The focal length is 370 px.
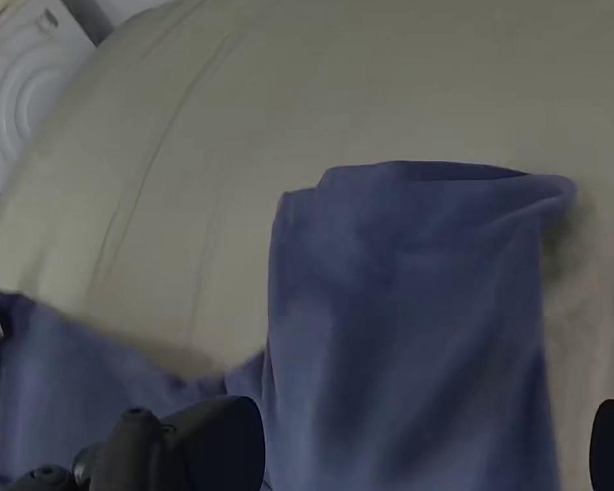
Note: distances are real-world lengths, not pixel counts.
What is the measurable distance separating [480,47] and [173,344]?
0.953 ft

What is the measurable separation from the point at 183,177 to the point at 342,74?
15.2 centimetres

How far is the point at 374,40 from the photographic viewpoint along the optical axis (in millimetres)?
283

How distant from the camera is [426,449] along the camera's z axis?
4.98 inches

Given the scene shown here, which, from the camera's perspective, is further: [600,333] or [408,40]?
[408,40]

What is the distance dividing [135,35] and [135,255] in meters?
0.723

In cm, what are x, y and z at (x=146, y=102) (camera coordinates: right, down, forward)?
(-21.7, -17.4, 43.9)

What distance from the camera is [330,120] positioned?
0.815 feet

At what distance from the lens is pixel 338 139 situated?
235 millimetres

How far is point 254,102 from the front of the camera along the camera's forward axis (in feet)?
1.006

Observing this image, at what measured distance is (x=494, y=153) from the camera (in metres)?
0.176

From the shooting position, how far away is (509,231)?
0.473 feet

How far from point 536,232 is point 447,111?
10.4cm

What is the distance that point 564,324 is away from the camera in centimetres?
12.3

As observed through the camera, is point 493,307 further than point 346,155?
No

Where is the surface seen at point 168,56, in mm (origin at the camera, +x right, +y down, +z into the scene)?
(-231, -275, 507)

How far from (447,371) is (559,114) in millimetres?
160

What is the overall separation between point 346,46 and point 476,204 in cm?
21.4

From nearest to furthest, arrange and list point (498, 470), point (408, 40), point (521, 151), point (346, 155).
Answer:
point (498, 470)
point (521, 151)
point (346, 155)
point (408, 40)

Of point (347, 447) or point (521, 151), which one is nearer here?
point (347, 447)

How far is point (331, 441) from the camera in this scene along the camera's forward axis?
0.141m

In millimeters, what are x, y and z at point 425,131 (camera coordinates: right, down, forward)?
(68, -69, 205)

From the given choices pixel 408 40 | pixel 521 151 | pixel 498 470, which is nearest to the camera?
pixel 498 470
